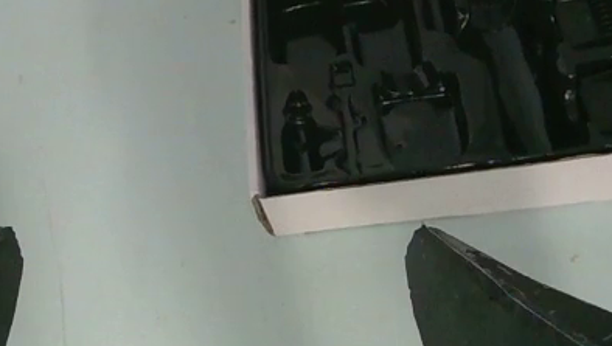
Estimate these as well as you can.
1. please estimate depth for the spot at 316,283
Roughly 432 millimeters.
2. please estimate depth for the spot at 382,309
Roughly 419 millimeters.
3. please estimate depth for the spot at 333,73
Roughly 440 millimeters.
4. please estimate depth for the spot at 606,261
Roughly 417 millimeters.
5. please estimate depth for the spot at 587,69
Roughly 418 millimeters.
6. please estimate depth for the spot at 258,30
Roughly 465 millimeters.
